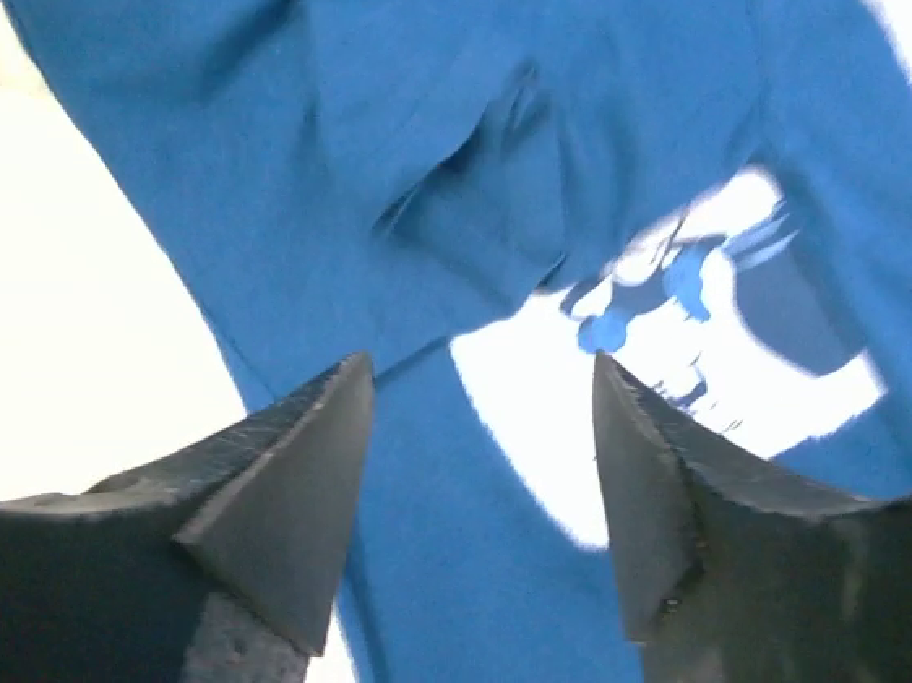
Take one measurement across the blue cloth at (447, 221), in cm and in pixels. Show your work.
True size ≈ 29.9 cm
Edges: (223, 341), (860, 2)
Size in the image = √((860 - 223)² + (341 - 2)²) = 722 px
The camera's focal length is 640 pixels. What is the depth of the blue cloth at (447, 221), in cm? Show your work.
Distance from the camera = focal length · true size / size in the image = 640 · 29.9 / 722 = 26.5 cm
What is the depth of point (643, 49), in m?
0.254
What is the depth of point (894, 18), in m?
0.277
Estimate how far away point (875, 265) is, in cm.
26.7
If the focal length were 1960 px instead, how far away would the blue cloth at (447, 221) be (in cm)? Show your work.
Distance from the camera = focal length · true size / size in the image = 1960 · 29.9 / 722 = 81.2 cm
